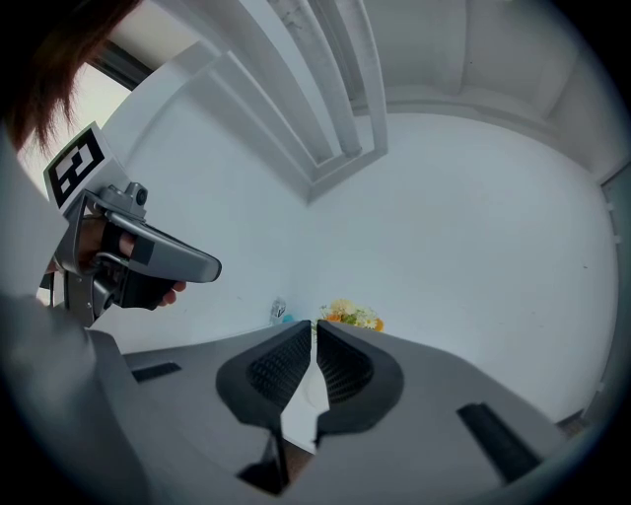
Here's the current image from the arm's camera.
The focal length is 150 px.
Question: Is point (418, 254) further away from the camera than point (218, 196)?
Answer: Yes.

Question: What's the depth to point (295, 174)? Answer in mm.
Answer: Maybe 862 mm.

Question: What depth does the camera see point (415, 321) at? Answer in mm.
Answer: Roughly 586 mm from the viewpoint.

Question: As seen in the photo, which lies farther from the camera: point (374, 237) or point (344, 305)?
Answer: It's point (374, 237).

